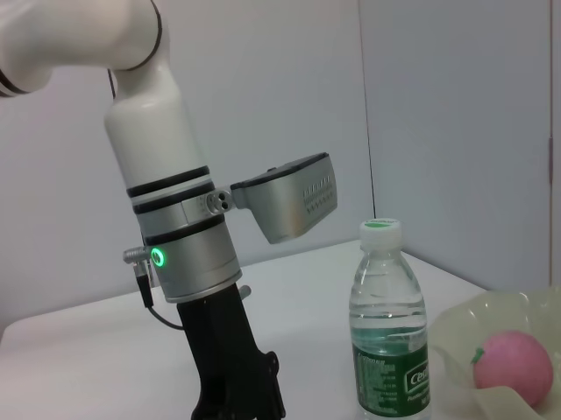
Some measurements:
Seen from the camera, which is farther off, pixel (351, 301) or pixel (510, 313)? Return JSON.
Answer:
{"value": "pixel (510, 313)"}
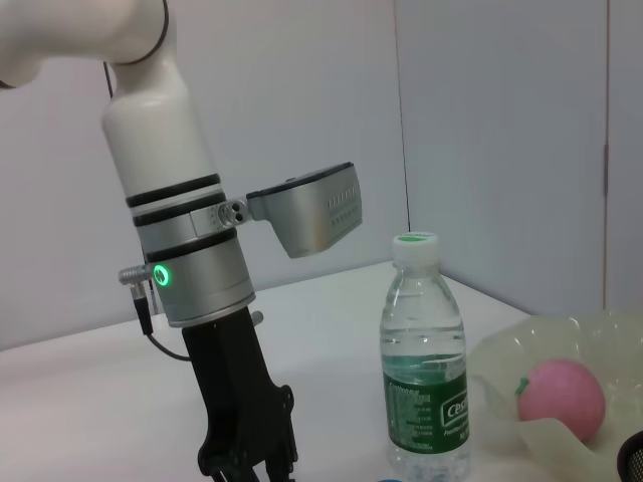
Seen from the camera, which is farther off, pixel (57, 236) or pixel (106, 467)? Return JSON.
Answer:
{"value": "pixel (57, 236)"}
